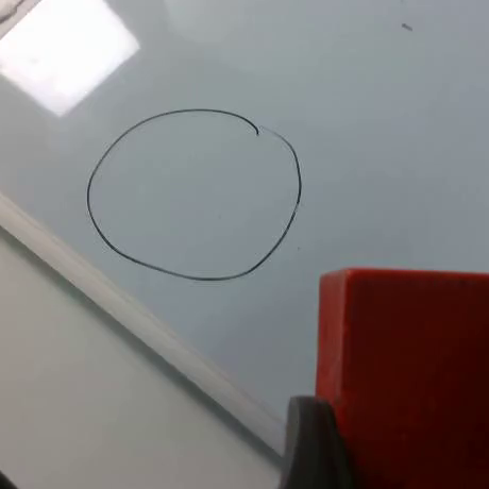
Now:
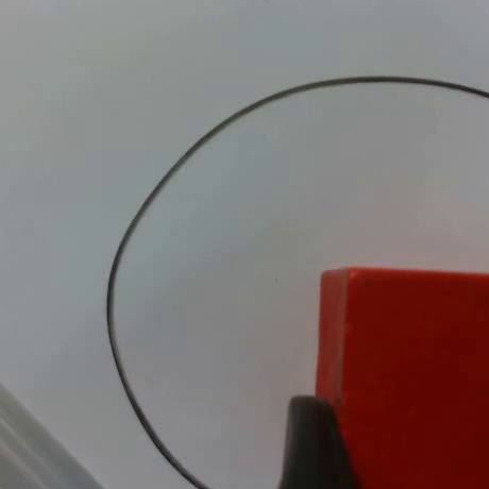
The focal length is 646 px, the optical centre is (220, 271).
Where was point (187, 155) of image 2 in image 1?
[114, 143]
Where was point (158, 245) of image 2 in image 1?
[105, 175]
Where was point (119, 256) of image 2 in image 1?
[90, 181]
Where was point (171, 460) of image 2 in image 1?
[113, 249]
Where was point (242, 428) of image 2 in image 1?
[140, 234]
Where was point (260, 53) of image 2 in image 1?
[139, 105]
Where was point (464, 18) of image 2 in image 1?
[212, 85]
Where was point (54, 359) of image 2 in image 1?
[67, 220]
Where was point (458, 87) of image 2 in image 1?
[211, 107]
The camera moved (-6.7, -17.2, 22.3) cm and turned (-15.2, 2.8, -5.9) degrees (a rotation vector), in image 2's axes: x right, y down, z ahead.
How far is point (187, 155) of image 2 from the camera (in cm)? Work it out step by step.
Same point in image 1: (114, 143)
Lens distortion: small
Without the rotation = (114, 143) rotated by (15.2, -2.8, 5.9) degrees = (94, -65)
Disparity in y = -65 - 155 = -220 px
Pixels from centre = -65 - 271 = -336 px
Depth = (focal length · move down - pixels from centre · move ahead) / disparity = (646 · (-17.2) - (-336) · 22.3) / (-220) = (-11111.2 - (-7492.8)) / (-220) = -3618.4 / (-220) = 16.4 cm
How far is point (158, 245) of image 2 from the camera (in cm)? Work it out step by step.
Same point in image 1: (105, 175)
Lens distortion: small
Without the rotation = (105, 175) rotated by (15.2, -2.8, 5.9) degrees = (82, -28)
Disparity in y = -28 - 245 = -273 px
Pixels from centre = -28 - 271 = -299 px
Depth = (focal length · move down - pixels from centre · move ahead) / disparity = (646 · (-17.2) - (-299) · 22.3) / (-273) = (-11111.2 - (-6667.7)) / (-273) = -4443.5 / (-273) = 16.3 cm
